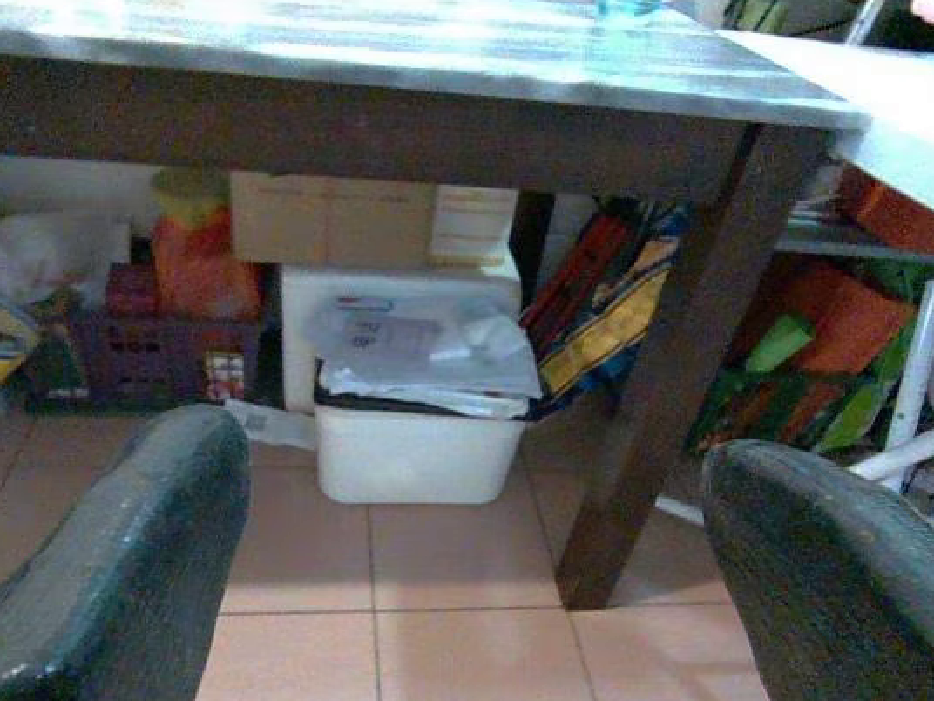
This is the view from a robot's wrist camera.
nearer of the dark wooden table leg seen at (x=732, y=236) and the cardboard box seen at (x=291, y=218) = the dark wooden table leg
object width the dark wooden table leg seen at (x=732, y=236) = 3.0 inches
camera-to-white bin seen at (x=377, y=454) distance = 40.4 inches
